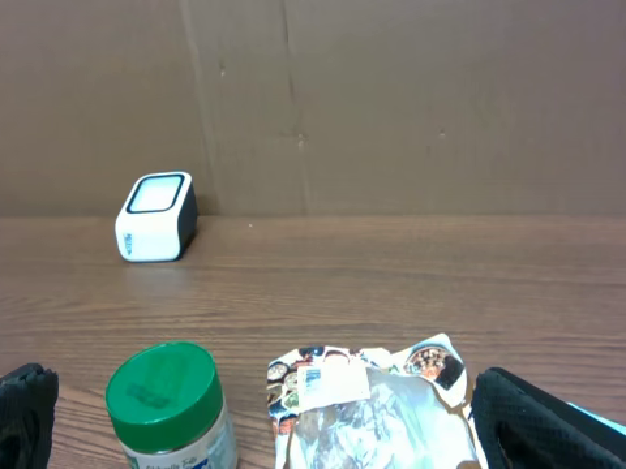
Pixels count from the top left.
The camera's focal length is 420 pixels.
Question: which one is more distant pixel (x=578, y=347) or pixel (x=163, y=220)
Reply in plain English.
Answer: Between pixel (x=163, y=220) and pixel (x=578, y=347), the one that lies farther from the camera is pixel (x=163, y=220).

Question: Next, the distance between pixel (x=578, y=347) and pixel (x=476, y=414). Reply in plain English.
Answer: The actual distance between pixel (x=578, y=347) and pixel (x=476, y=414) is close to 32 centimetres.

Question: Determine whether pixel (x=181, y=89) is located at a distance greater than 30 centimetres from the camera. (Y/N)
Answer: Y

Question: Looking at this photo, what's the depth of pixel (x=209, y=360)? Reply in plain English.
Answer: The distance between the camera and pixel (x=209, y=360) comes out to 26 centimetres.

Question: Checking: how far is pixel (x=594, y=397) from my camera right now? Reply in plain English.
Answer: The depth of pixel (x=594, y=397) is 32 centimetres.

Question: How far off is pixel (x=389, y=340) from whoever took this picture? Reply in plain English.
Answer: The z-distance from the camera to pixel (x=389, y=340) is 38 centimetres.

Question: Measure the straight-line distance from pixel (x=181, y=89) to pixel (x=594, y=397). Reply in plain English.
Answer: The vector from pixel (x=181, y=89) to pixel (x=594, y=397) has a length of 59 centimetres.

